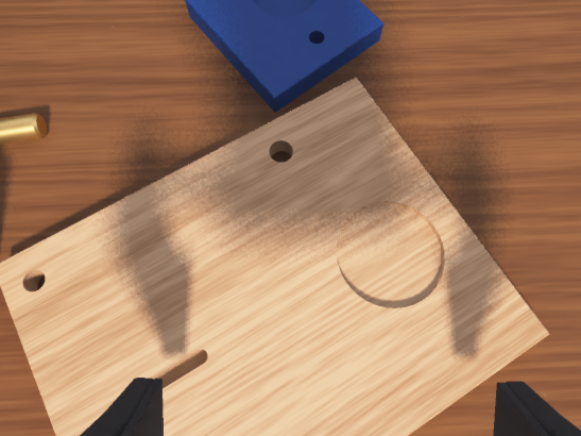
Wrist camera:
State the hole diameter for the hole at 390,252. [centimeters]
4.2 cm

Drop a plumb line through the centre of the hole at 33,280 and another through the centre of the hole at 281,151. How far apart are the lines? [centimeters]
10.8 cm

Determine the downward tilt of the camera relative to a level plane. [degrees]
73°

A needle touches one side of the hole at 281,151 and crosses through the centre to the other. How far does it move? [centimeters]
1.0 cm

